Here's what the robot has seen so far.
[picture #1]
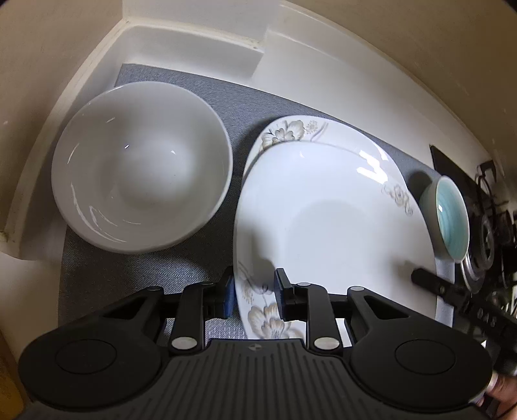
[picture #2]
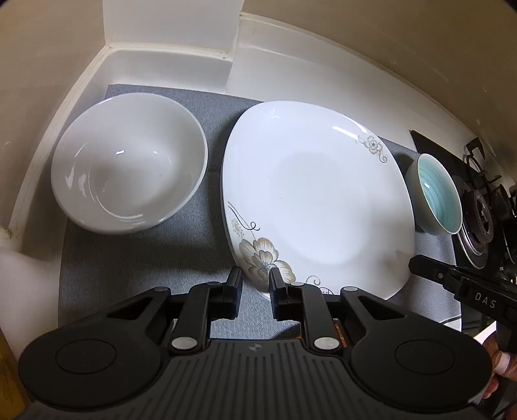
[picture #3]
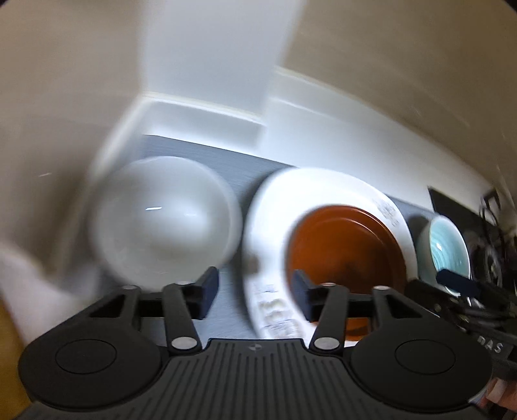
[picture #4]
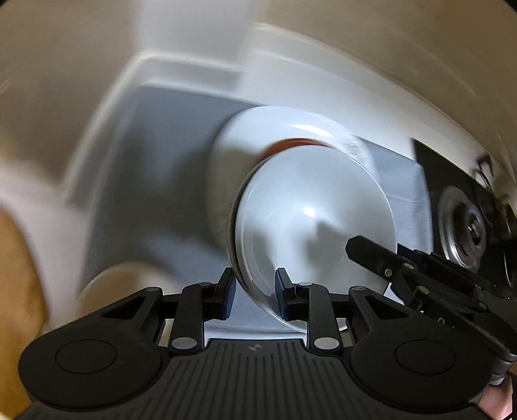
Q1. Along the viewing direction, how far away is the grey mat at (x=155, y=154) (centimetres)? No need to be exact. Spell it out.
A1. Twenty-seven centimetres

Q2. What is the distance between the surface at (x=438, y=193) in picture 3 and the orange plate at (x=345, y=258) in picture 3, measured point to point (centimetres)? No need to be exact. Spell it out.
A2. Thirty-three centimetres

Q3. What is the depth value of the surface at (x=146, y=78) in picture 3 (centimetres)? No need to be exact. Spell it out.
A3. Twenty-two centimetres

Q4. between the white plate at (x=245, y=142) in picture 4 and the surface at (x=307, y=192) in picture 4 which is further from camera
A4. The white plate at (x=245, y=142) in picture 4

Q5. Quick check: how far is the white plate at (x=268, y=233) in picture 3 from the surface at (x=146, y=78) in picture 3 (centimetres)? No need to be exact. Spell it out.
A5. Twenty-two centimetres

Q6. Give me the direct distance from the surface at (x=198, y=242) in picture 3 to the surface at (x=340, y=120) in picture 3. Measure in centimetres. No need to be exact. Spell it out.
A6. Thirty-three centimetres

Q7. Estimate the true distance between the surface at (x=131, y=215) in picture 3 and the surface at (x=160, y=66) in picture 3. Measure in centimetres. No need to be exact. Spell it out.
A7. Sixteen centimetres

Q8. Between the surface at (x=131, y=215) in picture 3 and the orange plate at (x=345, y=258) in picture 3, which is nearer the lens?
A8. The surface at (x=131, y=215) in picture 3

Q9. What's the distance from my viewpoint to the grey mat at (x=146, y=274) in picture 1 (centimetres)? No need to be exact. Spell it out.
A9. Fifteen centimetres

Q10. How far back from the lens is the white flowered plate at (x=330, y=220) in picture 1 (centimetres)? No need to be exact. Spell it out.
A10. Nineteen centimetres

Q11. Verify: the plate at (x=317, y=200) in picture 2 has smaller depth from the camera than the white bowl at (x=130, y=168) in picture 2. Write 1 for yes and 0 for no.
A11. 0

